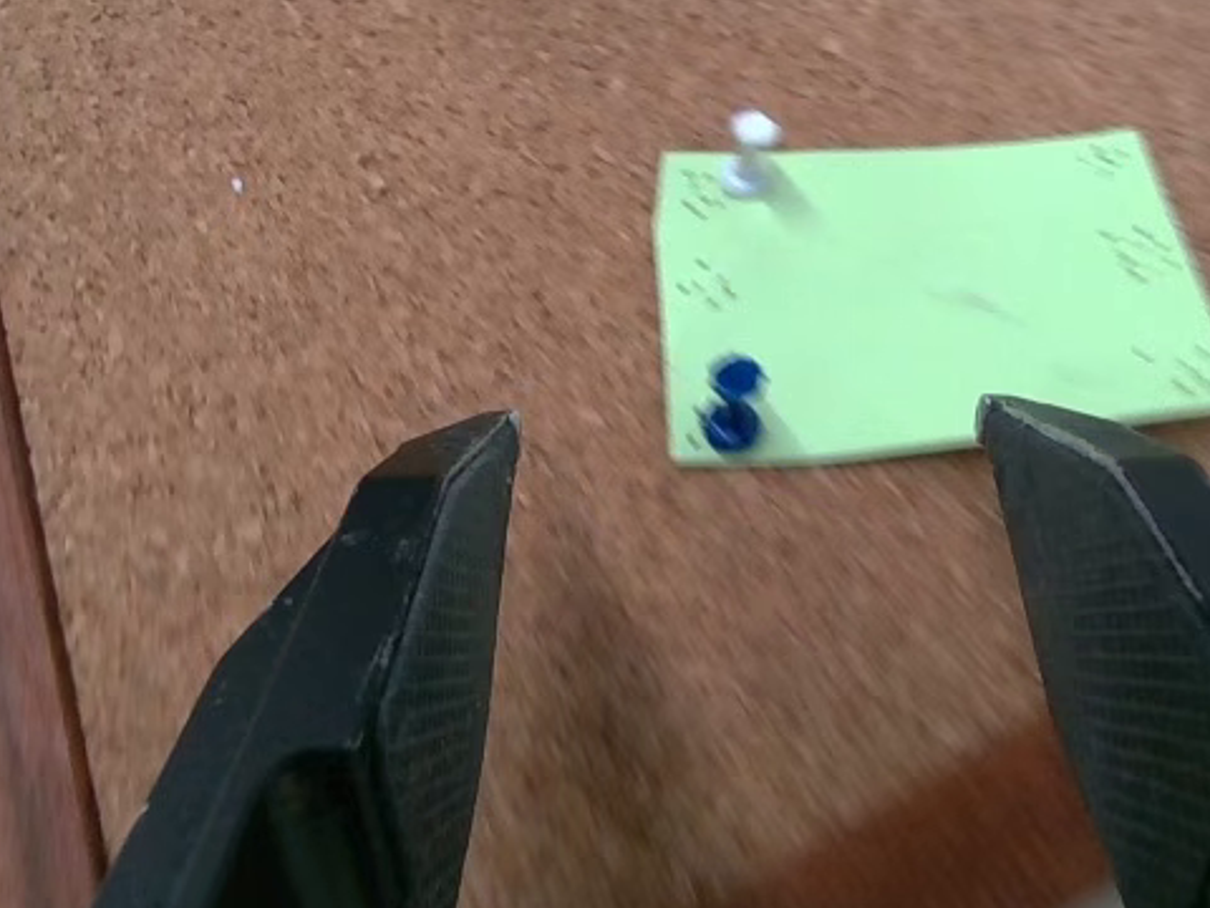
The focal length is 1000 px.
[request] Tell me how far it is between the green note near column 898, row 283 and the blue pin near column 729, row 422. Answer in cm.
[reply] about 3.5 centimeters
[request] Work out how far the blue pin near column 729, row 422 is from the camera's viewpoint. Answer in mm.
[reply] about 128 millimeters
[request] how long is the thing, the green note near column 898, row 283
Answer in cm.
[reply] about 7.8 centimeters
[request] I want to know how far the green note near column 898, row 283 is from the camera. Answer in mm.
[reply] about 143 millimeters
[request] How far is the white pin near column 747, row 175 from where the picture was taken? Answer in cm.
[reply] about 14.8 centimeters
